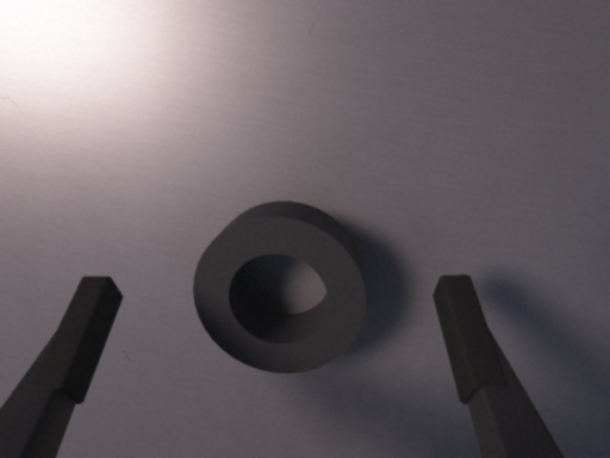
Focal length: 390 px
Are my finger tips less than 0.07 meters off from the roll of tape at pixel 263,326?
yes

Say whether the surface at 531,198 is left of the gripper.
no

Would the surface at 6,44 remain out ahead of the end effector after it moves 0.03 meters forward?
yes

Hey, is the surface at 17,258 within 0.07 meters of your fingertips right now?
no

